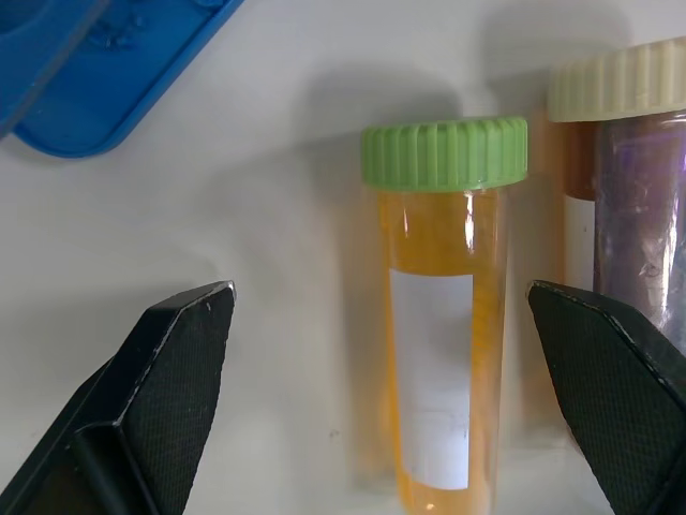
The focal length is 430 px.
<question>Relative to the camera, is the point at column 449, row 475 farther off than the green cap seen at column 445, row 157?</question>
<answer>yes</answer>
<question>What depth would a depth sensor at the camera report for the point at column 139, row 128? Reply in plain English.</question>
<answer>The scene depth at the point at column 139, row 128 is 10.1 centimetres.</answer>
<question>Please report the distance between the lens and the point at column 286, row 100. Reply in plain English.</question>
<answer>The point at column 286, row 100 sits 10.1 centimetres from the camera.</answer>
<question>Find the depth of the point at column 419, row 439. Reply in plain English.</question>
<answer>The point at column 419, row 439 is at a depth of 10.5 centimetres.</answer>
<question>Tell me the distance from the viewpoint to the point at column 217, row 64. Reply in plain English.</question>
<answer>Seen from the camera, the point at column 217, row 64 lies at a depth of 9.8 centimetres.</answer>
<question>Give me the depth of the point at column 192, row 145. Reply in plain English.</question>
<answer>The point at column 192, row 145 sits 10.3 centimetres from the camera.</answer>
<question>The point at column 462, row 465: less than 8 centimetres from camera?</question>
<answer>no</answer>
